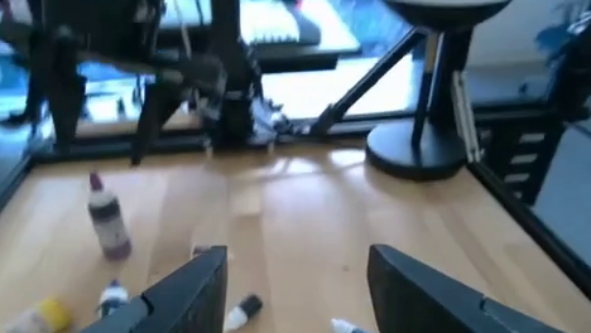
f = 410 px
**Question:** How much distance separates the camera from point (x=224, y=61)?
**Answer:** The depth is 644 mm.

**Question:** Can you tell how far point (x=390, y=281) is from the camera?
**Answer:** 96 mm.

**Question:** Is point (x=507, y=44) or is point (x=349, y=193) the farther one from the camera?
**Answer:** The more distant is point (x=507, y=44).

